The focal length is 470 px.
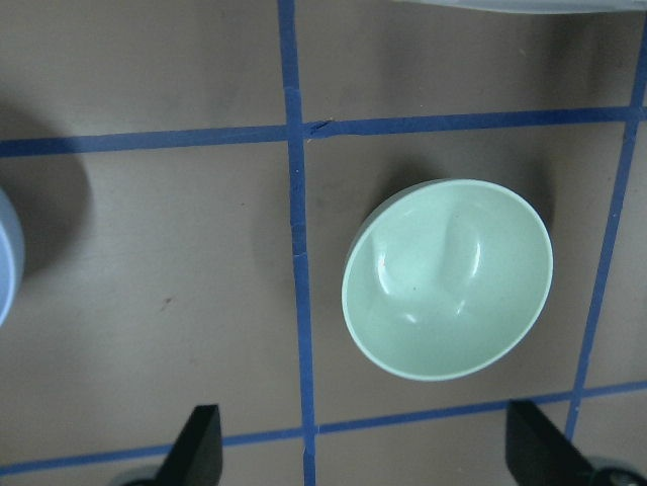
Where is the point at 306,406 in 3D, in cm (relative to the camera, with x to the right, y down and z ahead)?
(-1.5, 13.0, 37.4)

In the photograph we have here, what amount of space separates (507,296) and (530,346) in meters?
0.09

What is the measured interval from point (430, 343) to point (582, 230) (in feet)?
0.48

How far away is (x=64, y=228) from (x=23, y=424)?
0.16 meters

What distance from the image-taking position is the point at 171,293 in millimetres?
320

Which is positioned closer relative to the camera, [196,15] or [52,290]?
[196,15]

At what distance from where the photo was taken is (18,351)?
0.32m

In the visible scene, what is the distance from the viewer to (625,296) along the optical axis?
38.3 centimetres

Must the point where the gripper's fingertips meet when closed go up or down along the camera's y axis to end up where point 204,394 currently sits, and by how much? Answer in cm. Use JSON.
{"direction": "down", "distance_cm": 5.6}

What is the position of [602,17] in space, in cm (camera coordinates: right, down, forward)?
(17.5, -14.3, 29.6)

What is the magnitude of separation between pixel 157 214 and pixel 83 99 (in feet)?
0.25

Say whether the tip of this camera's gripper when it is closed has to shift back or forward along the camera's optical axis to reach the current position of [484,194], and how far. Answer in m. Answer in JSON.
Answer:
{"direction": "forward", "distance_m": 0.124}

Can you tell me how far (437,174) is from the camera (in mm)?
318

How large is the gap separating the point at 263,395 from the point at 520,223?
0.23 metres

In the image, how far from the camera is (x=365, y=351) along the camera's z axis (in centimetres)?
29.7

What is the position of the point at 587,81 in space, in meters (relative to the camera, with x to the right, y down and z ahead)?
(0.174, -0.107, 0.310)

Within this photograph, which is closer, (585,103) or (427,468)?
(585,103)

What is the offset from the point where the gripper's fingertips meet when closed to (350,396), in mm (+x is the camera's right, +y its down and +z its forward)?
(8, 65, 217)

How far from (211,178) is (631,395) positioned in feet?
1.37

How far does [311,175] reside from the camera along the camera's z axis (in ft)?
1.00

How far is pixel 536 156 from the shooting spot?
324mm

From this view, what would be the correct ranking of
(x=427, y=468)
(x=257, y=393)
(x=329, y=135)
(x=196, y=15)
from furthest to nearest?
(x=427, y=468) → (x=257, y=393) → (x=329, y=135) → (x=196, y=15)

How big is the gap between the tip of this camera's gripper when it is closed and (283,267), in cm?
17.6

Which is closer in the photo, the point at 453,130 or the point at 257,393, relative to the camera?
the point at 453,130

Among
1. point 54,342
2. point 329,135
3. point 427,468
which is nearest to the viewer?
point 329,135

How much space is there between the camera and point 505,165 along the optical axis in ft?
1.06

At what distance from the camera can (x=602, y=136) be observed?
12.85 inches
